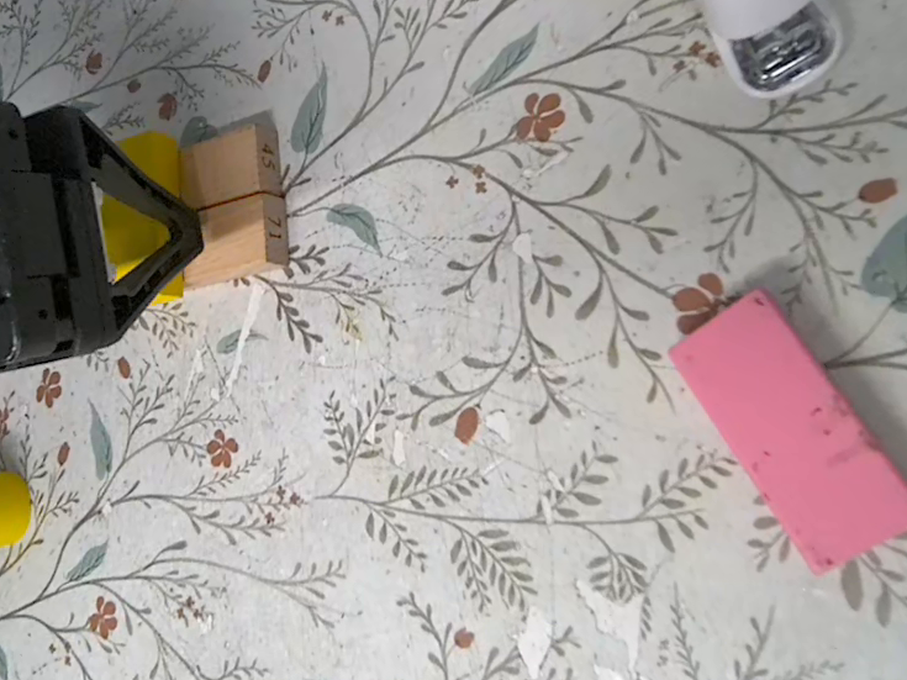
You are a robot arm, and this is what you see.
> For a 46 millimetres opening, is the pink bar seen at (843, 505) narrow enough?
a. No
b. Yes
b
> Tell me the distance from the viewpoint to the pink bar seen at (843, 505).
a. 303 millimetres
b. 471 millimetres
c. 734 millimetres
d. 195 millimetres
d
